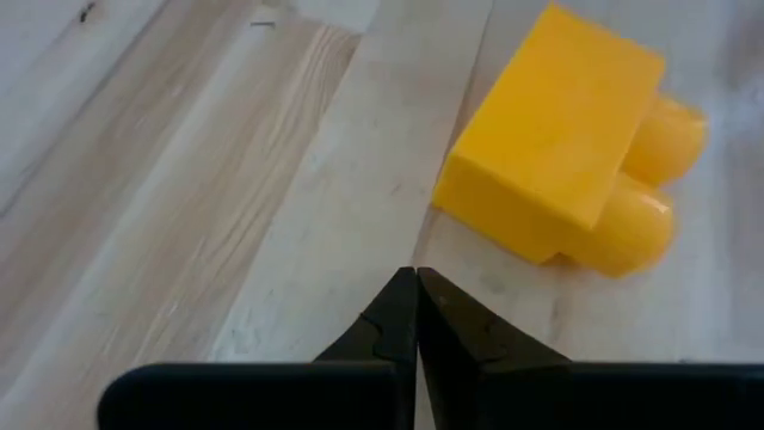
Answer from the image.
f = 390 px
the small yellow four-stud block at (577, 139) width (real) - 6 cm
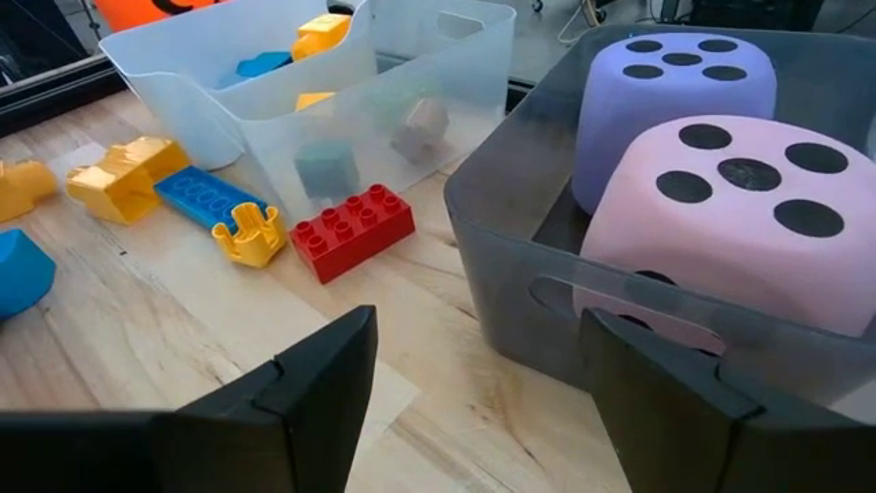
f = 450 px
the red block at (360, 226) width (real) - 4 cm
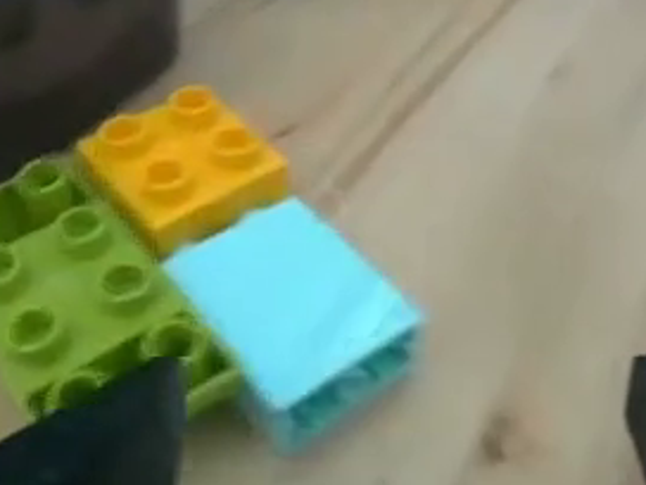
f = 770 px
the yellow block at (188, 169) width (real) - 3 cm
